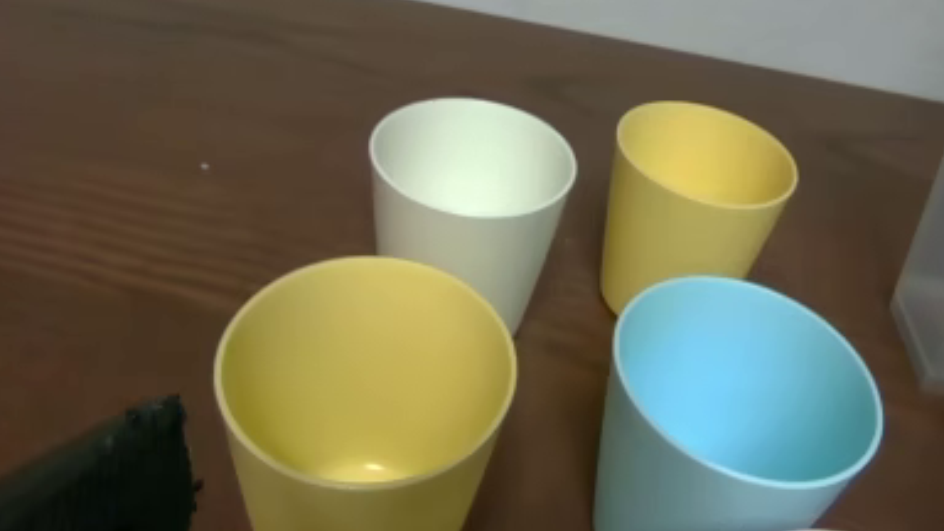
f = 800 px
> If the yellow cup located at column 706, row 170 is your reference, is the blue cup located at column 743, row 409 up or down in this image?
down
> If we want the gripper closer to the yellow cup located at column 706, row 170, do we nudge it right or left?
right
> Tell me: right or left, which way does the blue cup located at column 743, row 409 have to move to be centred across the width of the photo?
left
